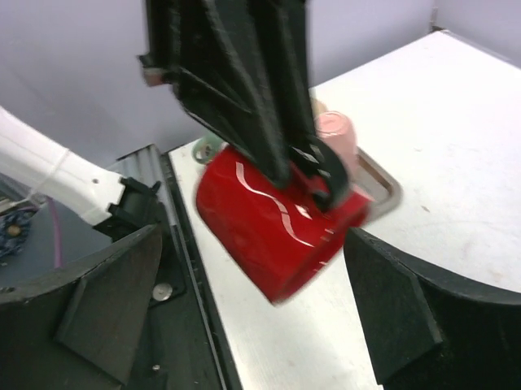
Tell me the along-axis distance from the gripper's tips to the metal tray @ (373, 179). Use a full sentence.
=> Along where the gripper points, the separation between its tips and the metal tray @ (373, 179) is 0.284 m.
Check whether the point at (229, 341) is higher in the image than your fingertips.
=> No.
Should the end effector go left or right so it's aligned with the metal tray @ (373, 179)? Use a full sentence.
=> Compared with the jaws, the metal tray @ (373, 179) is off to the right.
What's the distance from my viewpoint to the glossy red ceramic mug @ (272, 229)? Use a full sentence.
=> The distance from the camera to the glossy red ceramic mug @ (272, 229) is 0.166 m.
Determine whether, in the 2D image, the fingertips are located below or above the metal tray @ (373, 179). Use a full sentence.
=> The fingertips appear below the metal tray @ (373, 179) in the 2D image.
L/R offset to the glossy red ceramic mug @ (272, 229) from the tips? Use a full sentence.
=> I need to move sideways to line up with the glossy red ceramic mug @ (272, 229), and the move is 0.010 m to the right.
